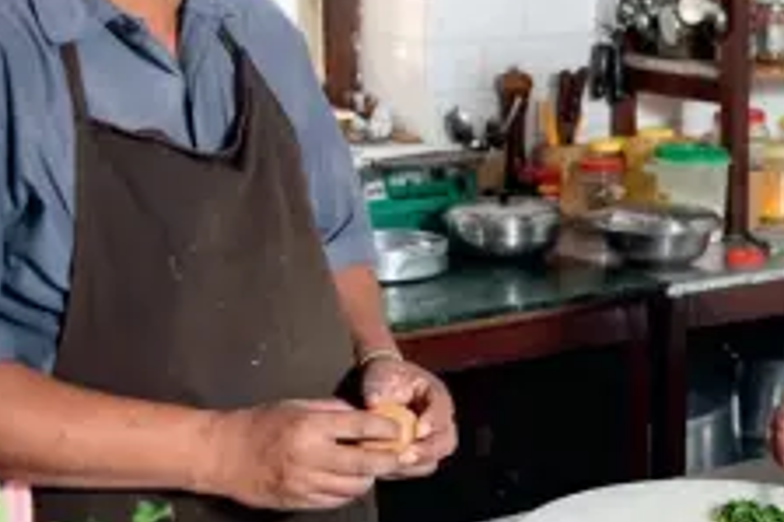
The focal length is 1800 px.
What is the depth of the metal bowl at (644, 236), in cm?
419.5
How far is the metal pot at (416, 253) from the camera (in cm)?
406.6
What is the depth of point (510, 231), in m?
4.199
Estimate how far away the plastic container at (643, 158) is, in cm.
468.0
